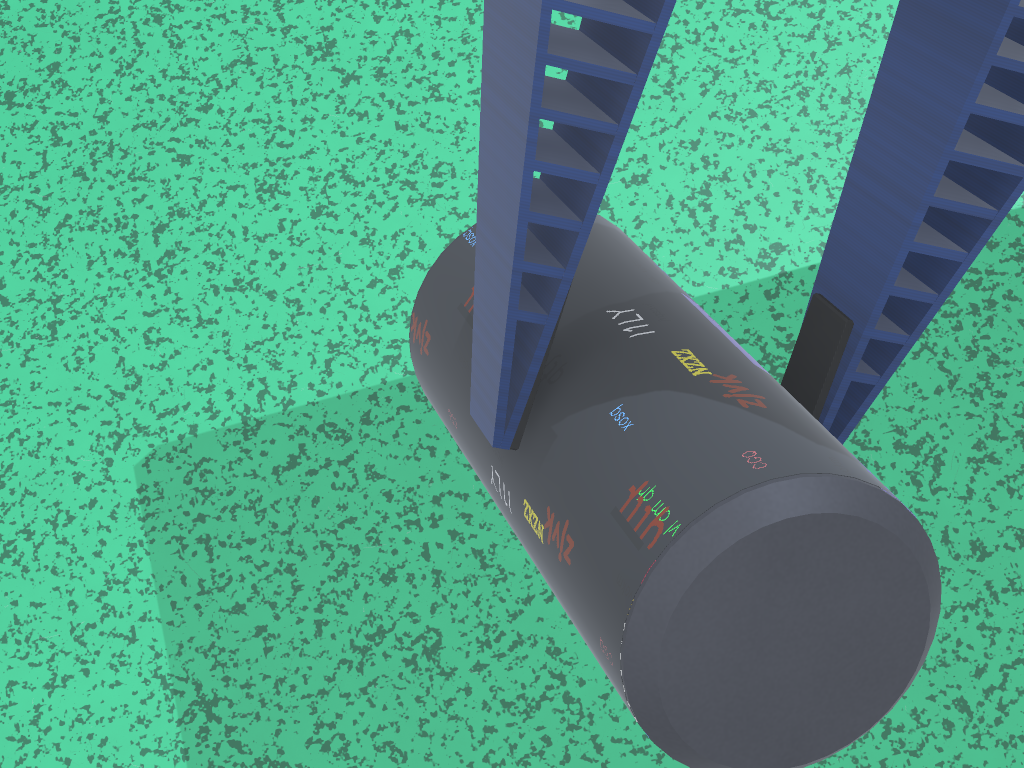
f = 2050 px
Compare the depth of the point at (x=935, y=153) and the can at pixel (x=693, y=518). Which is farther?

the point at (x=935, y=153)

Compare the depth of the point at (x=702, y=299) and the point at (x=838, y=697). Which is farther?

the point at (x=702, y=299)

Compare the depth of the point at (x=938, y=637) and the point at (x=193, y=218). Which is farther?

the point at (x=193, y=218)

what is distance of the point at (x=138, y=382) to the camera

1.58 m

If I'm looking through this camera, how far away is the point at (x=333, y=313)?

1.59 m

